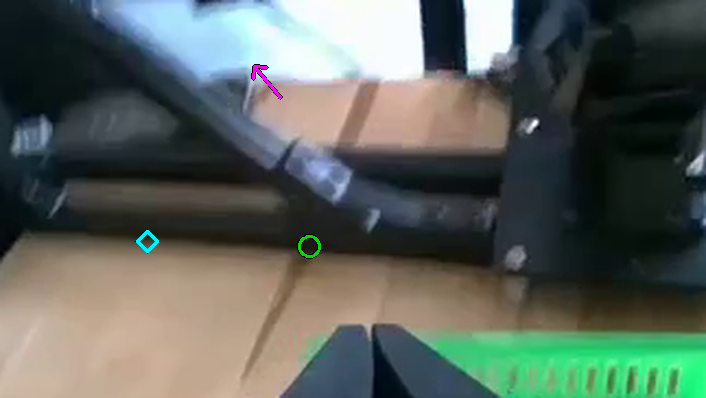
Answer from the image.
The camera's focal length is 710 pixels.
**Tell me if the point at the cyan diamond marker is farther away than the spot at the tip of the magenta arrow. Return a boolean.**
False

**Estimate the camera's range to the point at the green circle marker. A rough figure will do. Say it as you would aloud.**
Thirty-nine centimetres.

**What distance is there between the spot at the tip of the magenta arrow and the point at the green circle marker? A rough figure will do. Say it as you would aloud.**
Twenty-three centimetres.

